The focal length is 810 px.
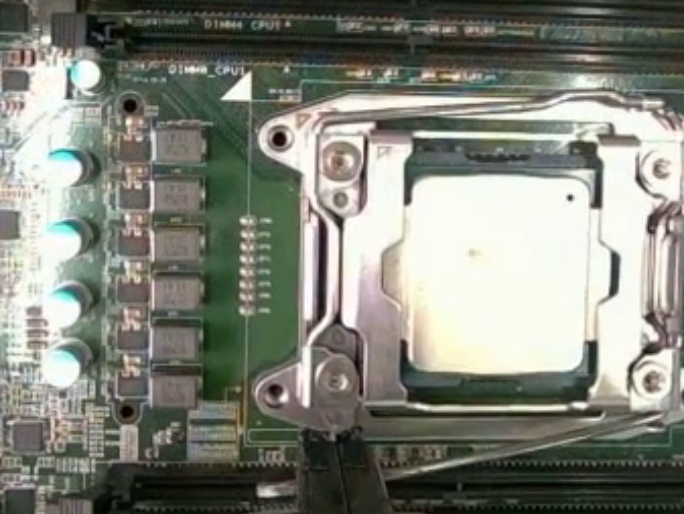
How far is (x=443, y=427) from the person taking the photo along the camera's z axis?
18.5 centimetres

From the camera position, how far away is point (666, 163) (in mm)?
179

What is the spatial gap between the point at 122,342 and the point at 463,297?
75mm

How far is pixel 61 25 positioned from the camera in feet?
0.491

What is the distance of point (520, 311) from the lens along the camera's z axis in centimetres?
17.7

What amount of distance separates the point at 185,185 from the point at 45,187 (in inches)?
1.25

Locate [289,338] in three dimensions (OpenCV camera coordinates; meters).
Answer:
(-0.012, 0.018, 0.180)

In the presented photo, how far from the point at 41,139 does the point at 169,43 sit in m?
0.035

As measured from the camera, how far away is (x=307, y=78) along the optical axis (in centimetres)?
17.3

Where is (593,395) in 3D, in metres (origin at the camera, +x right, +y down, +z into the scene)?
(0.055, 0.030, 0.182)

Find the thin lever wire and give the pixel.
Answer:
(492, 454)

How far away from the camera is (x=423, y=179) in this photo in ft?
0.563

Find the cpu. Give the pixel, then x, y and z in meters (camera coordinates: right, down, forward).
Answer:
(500, 271), at (0.034, 0.003, 0.175)

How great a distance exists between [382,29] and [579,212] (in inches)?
2.28

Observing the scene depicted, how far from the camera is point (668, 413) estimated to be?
0.189 metres

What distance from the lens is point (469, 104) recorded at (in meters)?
0.176
